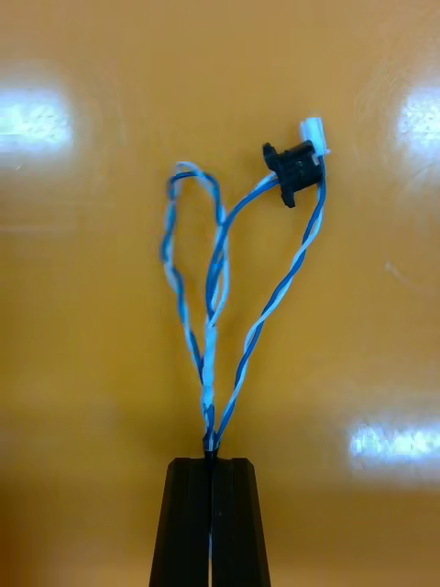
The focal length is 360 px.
(1) depth of pixel x=85, y=558
Roughly is fine.
Solution: 13 centimetres
(2) How far away from the viewer does pixel x=413, y=333 sit? Roughly is fine.
Solution: 10 centimetres
(3) i need the depth for pixel x=160, y=496
Roughly is fine.
Solution: 12 centimetres
(4) From this vantage point, how far off is pixel x=324, y=400? Roughly is fine.
Solution: 11 centimetres
(5) Pixel x=93, y=409 closer than 4.9 centimetres to the lens?
Solution: No
(6) Estimate the distance between the camera and pixel x=55, y=308. Roughly is fine.
Solution: 10 centimetres
(7) What's the z-distance of pixel x=339, y=542 from the camera? Roughly is fine.
Solution: 12 centimetres
